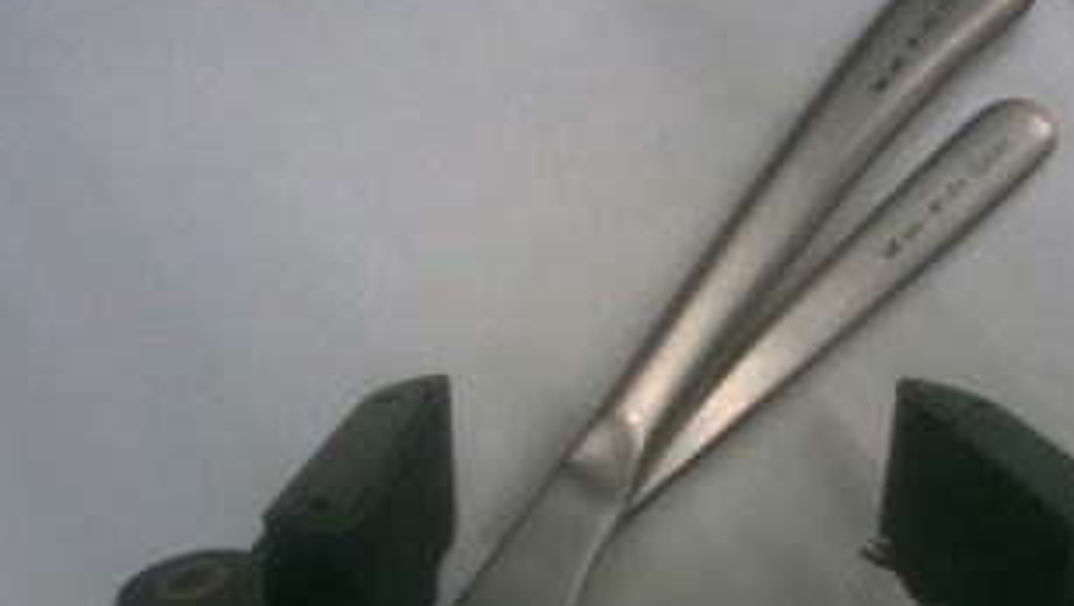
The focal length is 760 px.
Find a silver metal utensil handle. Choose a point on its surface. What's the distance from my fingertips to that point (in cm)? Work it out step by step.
Where the fingertips would meet: at (660, 419), depth ≈ 11.2 cm
Silver metal utensil handle: at (995, 152), depth ≈ 12.3 cm
Forward = object depth − fingertip depth = 12.3 − 11.2 = 1.1 cm
Right of the fingertips ≈ 5.5 cm
Down from the fingertips ≈ -4.3 cm
Distance = √(forward² + right² + down²) = √(1.1² + 5.5² + (-4.3)²) = 7.1 cm
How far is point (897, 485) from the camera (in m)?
0.09
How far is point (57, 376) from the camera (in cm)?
12.4
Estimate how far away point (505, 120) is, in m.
0.13
